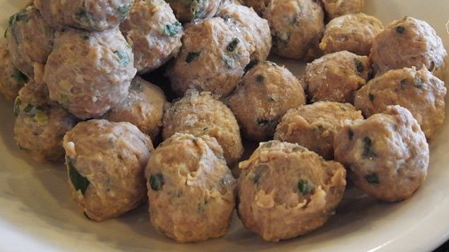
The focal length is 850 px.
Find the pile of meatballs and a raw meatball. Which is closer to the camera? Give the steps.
Pile of meatballs: at (217, 80), depth ~ 36.1 cm
Raw meatball: at (190, 189), depth ~ 30.8 cm
Depths: 30.8 < 36.1
Closer to the camera: raw meatball
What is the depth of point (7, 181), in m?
0.341
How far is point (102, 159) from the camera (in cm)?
31.7
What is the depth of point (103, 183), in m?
0.316
